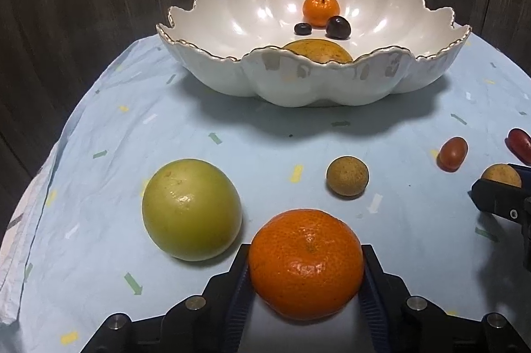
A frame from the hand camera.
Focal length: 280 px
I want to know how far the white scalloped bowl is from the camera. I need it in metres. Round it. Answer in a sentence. It's roughly 0.28 metres from the lens.
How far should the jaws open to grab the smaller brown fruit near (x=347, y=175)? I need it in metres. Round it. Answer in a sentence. My estimate is 0.02 metres.
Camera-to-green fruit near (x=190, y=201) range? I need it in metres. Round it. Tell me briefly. Roughly 0.10 metres.
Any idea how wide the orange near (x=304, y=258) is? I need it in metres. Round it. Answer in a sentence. It's about 0.04 metres across.
